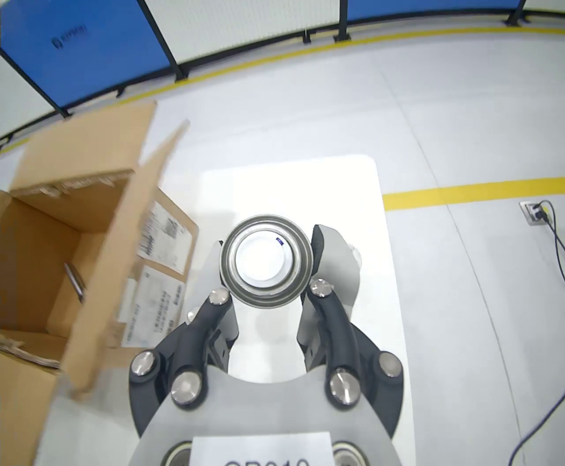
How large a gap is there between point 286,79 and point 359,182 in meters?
1.707

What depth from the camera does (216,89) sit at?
5.899ft

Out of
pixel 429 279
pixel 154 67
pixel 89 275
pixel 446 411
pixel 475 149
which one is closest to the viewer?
pixel 89 275

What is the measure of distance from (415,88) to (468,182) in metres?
0.810

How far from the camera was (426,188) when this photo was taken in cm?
102.4

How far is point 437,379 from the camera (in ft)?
2.172

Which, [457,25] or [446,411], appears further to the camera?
[457,25]

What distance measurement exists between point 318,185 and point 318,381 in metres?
0.366

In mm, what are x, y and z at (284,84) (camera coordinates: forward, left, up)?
(1651, -32, 1137)

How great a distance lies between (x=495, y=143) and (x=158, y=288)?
1.640m

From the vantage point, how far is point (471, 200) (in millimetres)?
950

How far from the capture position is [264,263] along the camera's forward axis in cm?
11.3

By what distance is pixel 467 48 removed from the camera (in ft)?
4.861

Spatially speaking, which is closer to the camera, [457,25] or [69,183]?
[69,183]

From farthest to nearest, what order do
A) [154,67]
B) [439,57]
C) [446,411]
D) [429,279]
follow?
[154,67] → [439,57] → [429,279] → [446,411]

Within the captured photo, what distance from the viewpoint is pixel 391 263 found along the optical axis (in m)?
0.314

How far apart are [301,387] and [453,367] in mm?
925

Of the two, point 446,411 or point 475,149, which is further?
point 475,149

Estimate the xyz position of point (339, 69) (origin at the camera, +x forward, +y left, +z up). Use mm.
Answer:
(1617, -454, 1241)

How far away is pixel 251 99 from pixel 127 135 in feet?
5.300

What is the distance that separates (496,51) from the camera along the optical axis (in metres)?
1.421

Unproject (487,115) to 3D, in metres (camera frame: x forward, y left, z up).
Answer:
(1.174, -1.225, 0.673)

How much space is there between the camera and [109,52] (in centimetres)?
176.9
